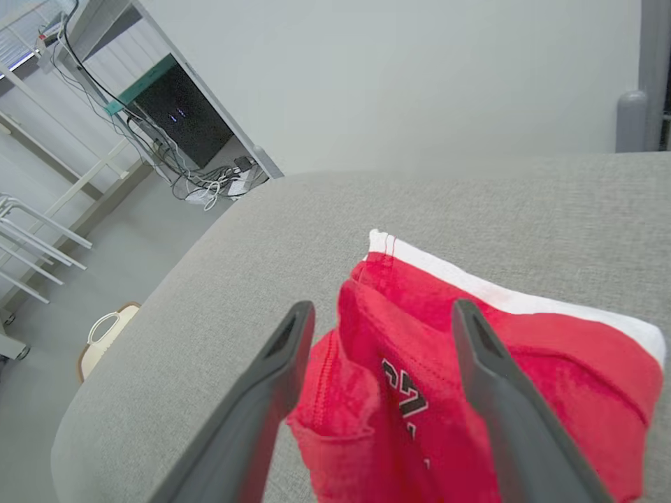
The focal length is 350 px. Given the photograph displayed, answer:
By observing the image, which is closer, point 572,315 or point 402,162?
point 572,315

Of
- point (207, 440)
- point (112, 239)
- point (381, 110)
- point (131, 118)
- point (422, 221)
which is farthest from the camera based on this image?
point (112, 239)

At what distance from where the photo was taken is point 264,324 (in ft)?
1.07

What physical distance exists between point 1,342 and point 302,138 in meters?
1.71

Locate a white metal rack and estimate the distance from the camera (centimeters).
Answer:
[8, 225], 184.4 centimeters

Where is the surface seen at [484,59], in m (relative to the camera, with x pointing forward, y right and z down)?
(0.541, 0.237, -0.307)

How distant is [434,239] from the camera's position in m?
0.28

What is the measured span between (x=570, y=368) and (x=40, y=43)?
83.51 inches

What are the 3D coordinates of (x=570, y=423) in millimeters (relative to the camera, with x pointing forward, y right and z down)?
(114, 88, 65)

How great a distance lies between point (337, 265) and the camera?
0.33 meters

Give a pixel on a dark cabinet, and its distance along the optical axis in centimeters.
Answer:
(175, 112), 187.6 centimeters

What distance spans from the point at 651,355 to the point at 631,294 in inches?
2.16

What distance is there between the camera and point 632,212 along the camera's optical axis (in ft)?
0.67

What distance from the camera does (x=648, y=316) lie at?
156 millimetres

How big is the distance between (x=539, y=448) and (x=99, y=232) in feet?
9.15

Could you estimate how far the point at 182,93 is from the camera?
189.3cm

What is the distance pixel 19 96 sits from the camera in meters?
2.25

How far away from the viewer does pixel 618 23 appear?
406 mm

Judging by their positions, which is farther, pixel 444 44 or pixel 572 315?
pixel 444 44
